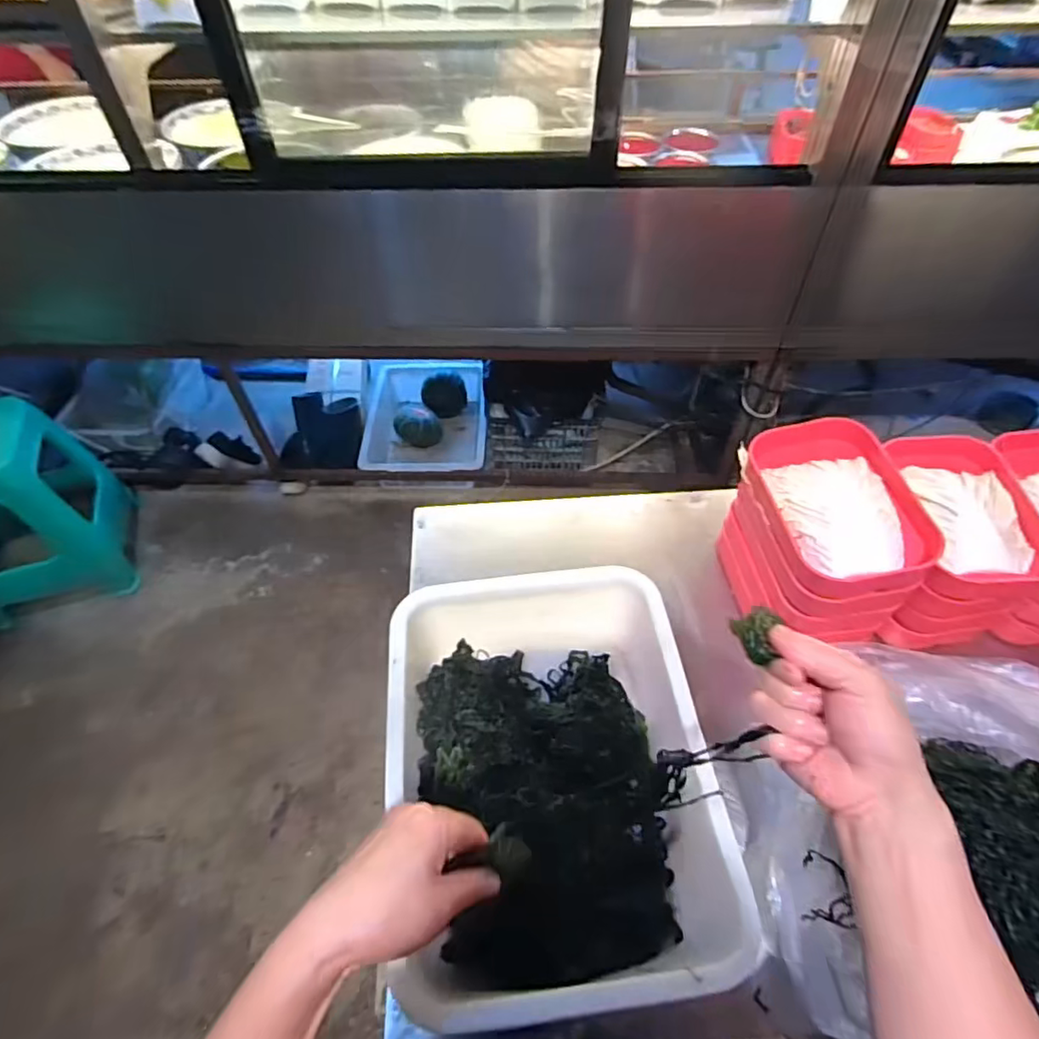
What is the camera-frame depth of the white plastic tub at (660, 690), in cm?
52.0
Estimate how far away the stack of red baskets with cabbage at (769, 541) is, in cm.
60.8
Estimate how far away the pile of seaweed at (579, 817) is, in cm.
51.0
